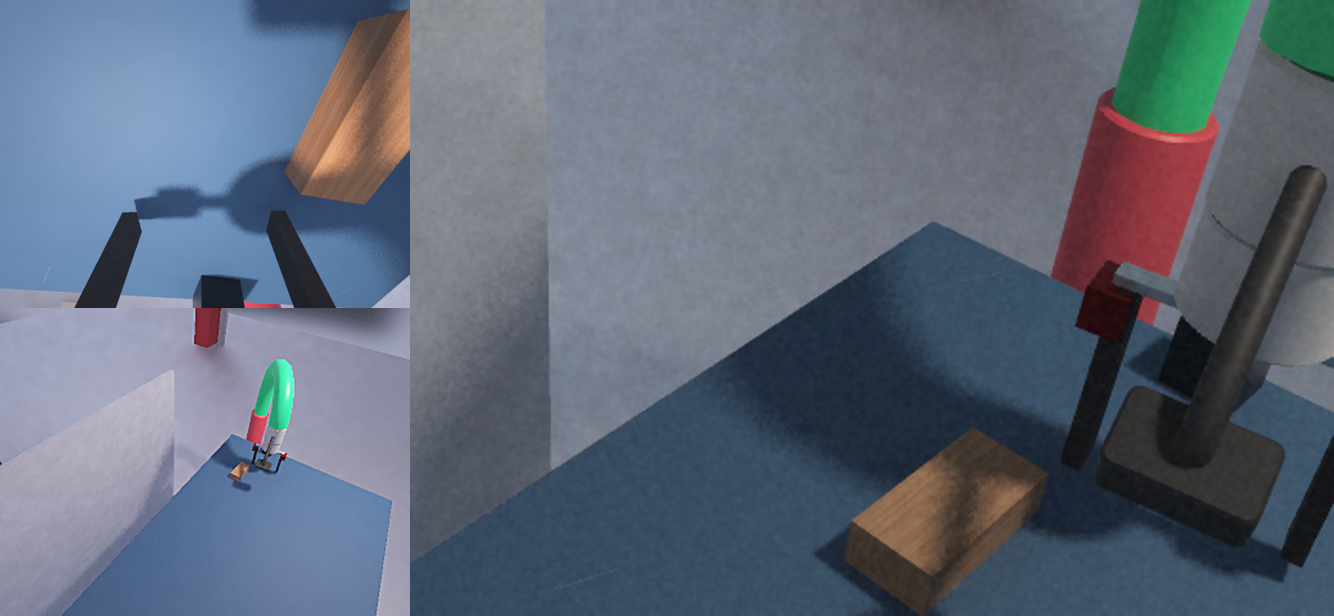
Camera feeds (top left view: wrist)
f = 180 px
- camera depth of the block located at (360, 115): 84 millimeters
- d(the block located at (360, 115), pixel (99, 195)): 166 millimeters
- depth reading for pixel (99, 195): 134 millimeters
